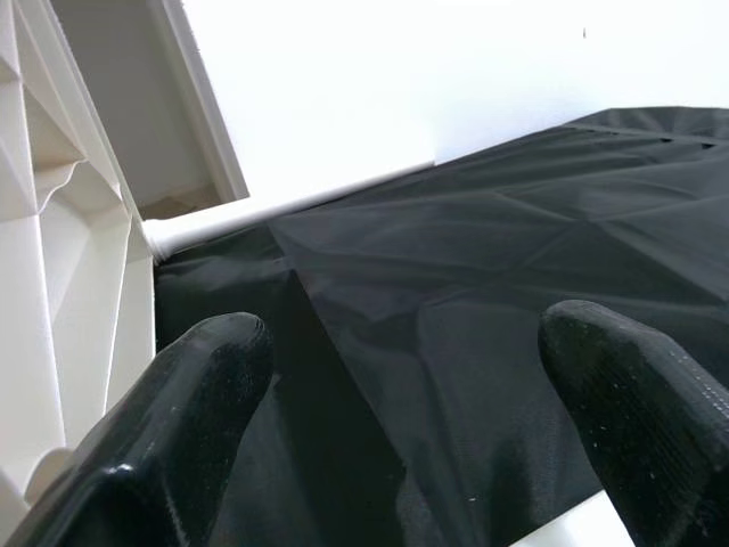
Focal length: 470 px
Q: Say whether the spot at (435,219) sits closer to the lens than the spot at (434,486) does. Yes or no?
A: no
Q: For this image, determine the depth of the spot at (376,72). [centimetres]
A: around 59.8 cm
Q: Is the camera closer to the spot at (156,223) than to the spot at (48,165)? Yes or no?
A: no
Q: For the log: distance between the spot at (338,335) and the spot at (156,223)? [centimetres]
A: around 35.7 cm
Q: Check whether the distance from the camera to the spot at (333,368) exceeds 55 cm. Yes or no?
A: no
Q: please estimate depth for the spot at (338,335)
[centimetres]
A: around 30.5 cm
